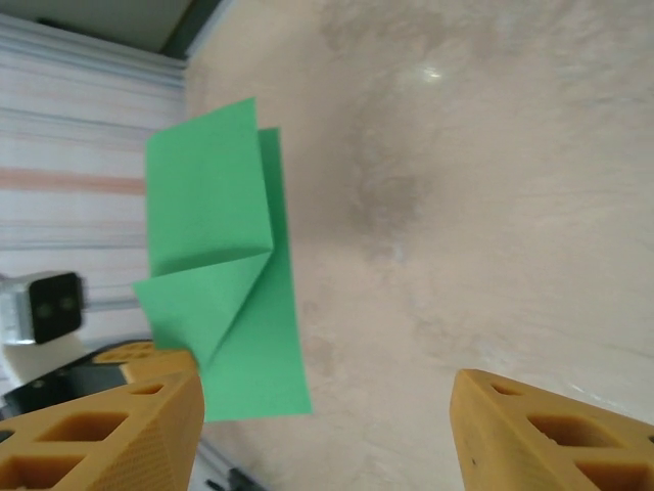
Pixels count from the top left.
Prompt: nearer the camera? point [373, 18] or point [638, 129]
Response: point [638, 129]

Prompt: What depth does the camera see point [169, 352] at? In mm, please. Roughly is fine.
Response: 250

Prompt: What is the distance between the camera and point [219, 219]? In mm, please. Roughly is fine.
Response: 247

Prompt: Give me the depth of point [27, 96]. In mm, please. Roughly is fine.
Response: 677

